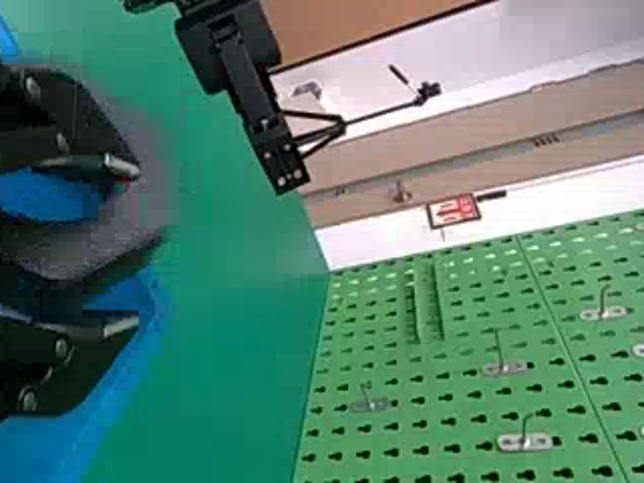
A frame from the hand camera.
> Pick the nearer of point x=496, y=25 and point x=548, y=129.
point x=548, y=129
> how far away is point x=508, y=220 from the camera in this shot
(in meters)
approximately 1.39 meters
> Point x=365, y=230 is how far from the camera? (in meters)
approximately 1.64 meters
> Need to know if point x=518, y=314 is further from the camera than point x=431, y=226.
no
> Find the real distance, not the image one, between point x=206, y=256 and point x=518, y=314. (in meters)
approximately 0.64 meters
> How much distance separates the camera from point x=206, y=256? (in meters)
approximately 0.64 meters
